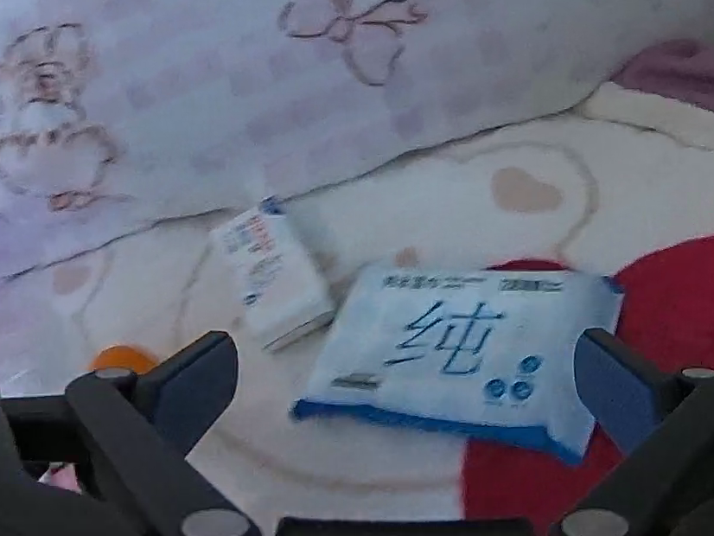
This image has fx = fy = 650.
Seen from in front of a backlit sign showing this photo, does the small white tissue pack at (x=273, y=281) appear to the left or right of the blue-and-white wipes pack at (x=463, y=350)? -> Left.
If the small white tissue pack at (x=273, y=281) got shoved away from the blue-and-white wipes pack at (x=463, y=350), would it move to the right from the camera's view? -> No.
